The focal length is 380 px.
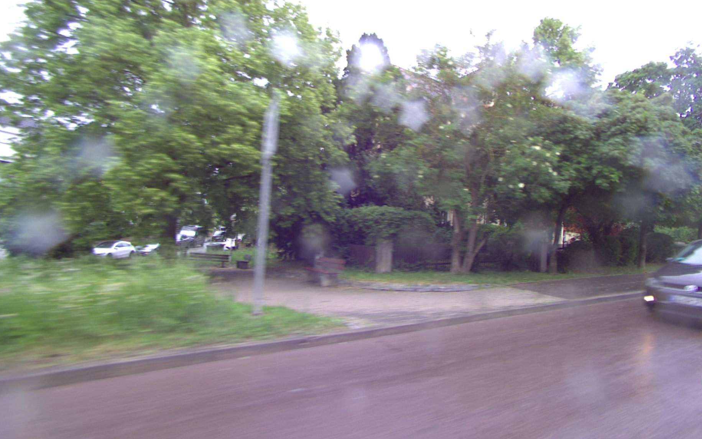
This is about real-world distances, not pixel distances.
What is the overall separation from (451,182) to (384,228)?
3.80 m

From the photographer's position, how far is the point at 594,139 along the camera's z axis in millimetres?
10345

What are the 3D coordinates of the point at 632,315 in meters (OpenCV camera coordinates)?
(5.09, 1.67, 6.75)

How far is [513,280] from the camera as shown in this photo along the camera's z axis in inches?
390

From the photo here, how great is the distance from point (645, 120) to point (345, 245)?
10.2 meters

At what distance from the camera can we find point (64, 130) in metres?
10.0

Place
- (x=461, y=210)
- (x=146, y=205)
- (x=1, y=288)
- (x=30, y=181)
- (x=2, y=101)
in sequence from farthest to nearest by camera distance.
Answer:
(x=2, y=101) → (x=30, y=181) → (x=461, y=210) → (x=146, y=205) → (x=1, y=288)

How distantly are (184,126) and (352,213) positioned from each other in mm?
7296

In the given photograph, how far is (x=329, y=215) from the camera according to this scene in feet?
46.5

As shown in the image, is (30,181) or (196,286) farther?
(30,181)

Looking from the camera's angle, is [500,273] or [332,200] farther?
[332,200]

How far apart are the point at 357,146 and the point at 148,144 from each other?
10383mm

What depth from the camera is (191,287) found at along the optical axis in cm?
567

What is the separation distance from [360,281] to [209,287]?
14.9 ft

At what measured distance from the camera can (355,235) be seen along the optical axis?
50.8 ft

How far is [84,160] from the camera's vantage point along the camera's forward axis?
10.1 meters

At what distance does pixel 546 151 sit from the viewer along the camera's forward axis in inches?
388

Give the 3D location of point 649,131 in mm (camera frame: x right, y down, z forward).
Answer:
(7422, -2105, 9317)

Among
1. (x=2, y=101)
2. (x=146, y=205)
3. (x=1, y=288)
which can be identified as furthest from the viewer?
(x=2, y=101)

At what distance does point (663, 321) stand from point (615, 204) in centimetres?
794

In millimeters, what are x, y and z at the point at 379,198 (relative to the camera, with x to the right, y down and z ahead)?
(1331, -963, 17730)

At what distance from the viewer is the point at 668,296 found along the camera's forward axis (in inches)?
263

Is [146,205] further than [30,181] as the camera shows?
No
